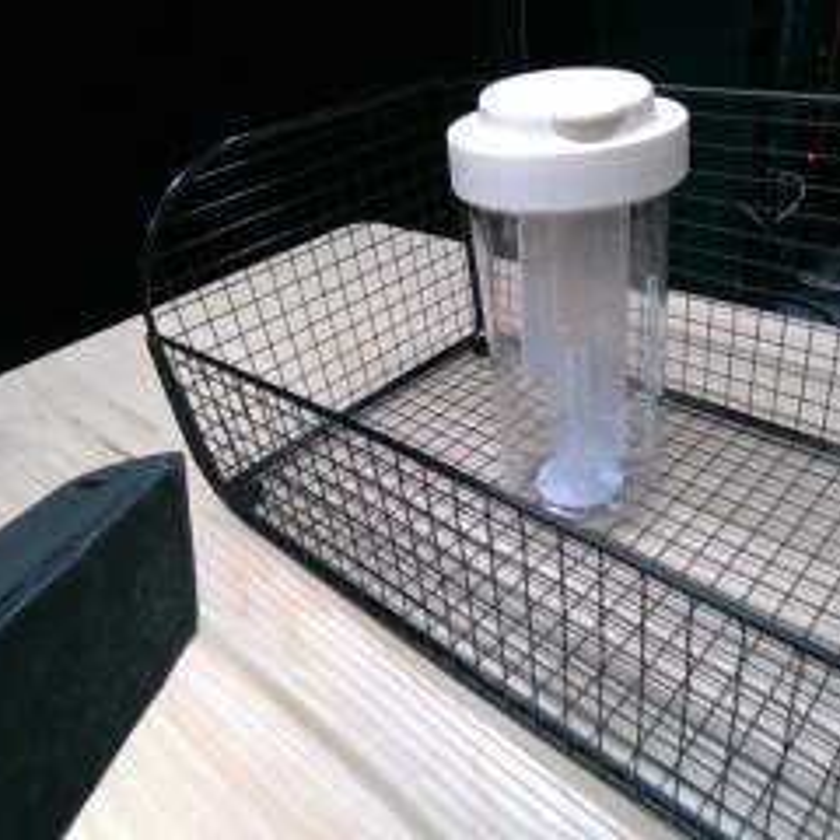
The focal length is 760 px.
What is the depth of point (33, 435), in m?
0.469
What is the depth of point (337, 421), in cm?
25.7
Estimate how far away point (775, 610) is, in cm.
29.2
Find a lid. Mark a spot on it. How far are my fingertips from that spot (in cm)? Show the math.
Where the fingertips would meet: pixel (545, 464), depth ≈ 11.2 cm
Lid: pixel (572, 145), depth ≈ 23.9 cm
Forward = object depth - fingertip depth = 23.9 - 11.2 = 12.7 cm
Right of the fingertips ≈ 1.8 cm
Down from the fingertips ≈ -9.3 cm
Distance = √(forward² + right² + down²) = √(12.7² + 1.8² + (-9.3)²) = 15.8 cm
